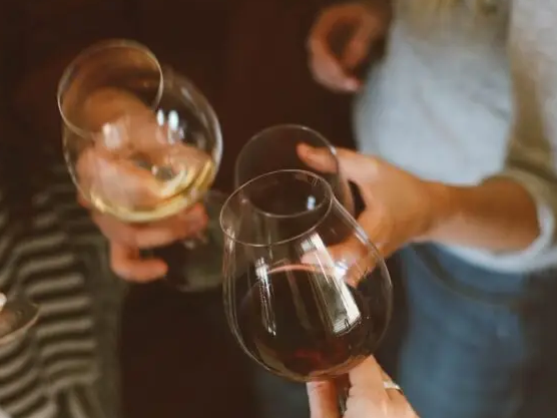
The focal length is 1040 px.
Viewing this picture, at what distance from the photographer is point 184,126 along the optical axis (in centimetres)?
79

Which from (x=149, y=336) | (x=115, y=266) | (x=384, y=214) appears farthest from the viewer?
(x=149, y=336)

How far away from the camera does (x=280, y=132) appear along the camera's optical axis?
779mm

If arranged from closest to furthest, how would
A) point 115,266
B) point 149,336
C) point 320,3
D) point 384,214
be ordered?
1. point 384,214
2. point 115,266
3. point 320,3
4. point 149,336

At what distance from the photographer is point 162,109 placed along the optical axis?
79 centimetres

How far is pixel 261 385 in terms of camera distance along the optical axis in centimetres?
111

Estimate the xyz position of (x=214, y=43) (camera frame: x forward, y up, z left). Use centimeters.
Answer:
(114, 18, 7)

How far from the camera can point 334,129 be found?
111cm

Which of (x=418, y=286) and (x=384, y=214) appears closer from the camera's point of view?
(x=384, y=214)

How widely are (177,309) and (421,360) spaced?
35 centimetres

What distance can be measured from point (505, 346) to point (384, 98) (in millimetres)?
252

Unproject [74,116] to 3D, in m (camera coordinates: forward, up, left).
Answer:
(0.80, 0.07, 0.16)

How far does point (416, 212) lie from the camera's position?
75cm

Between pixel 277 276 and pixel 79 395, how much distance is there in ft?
1.82

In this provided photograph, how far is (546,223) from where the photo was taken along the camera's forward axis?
81 centimetres

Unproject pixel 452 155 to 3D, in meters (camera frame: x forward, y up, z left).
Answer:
(0.90, 0.05, -0.15)

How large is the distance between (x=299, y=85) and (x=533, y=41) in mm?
380

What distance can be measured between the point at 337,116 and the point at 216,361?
1.22 ft

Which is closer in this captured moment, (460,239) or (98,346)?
(460,239)

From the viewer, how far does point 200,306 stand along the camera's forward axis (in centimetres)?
111

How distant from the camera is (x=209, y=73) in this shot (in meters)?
1.14

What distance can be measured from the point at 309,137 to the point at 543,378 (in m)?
0.37

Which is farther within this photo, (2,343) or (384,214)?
(2,343)
